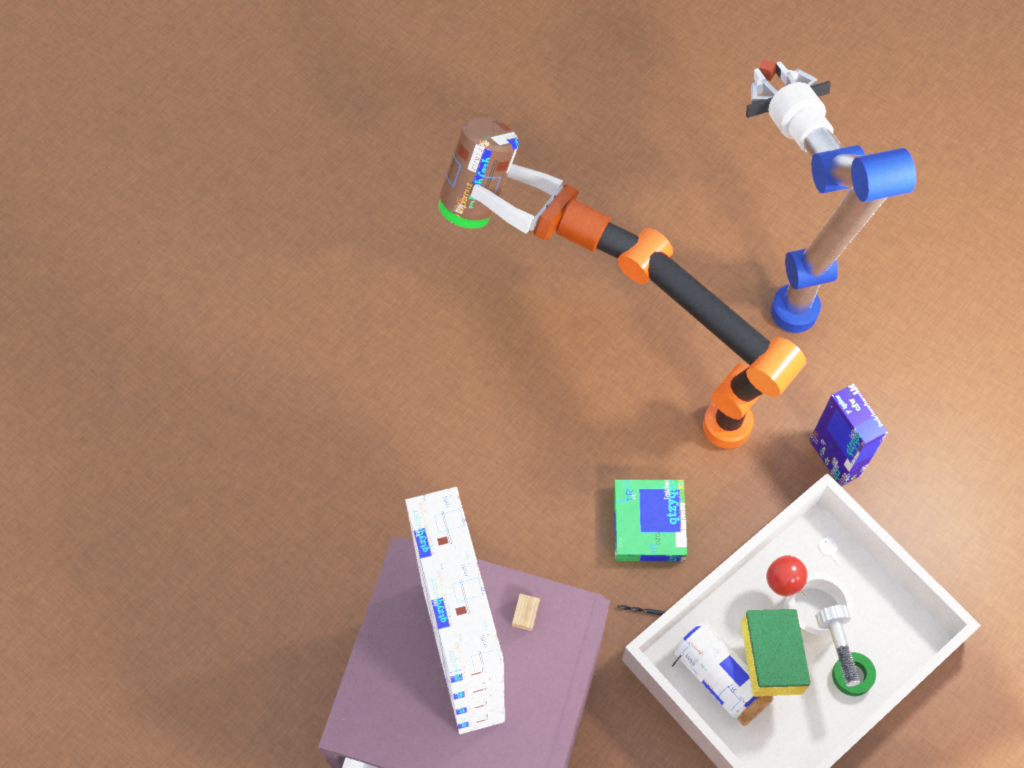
[request] Can the hand, opened 0.1 feet, get around the jar near column 478, row 166?
[reply] No
[request] What distance separates the box near column 847, row 435 from the camera (feet)? A rough figure will do. Use a full sentence.
[reply] The box near column 847, row 435 sits 7 feet from the camera.
